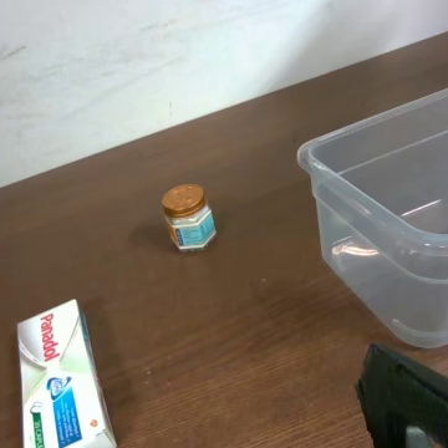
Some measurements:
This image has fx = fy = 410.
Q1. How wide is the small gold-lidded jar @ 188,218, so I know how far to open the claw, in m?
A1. The real-world width of the small gold-lidded jar @ 188,218 is close to 0.042 meters.

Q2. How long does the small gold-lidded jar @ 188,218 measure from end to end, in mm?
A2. Based on the photo, the length of the small gold-lidded jar @ 188,218 is estimated at 62 millimeters.

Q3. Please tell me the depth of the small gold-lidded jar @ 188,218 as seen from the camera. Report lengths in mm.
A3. Measured from the camera, the small gold-lidded jar @ 188,218 is 362 millimeters away.

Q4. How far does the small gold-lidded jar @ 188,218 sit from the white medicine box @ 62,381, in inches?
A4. The actual distance between the white medicine box @ 62,381 and the small gold-lidded jar @ 188,218 is close to 6.7 inches.

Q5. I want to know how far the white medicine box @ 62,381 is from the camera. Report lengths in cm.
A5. The white medicine box @ 62,381 has a depth from the camera of 26.6 centimeters.

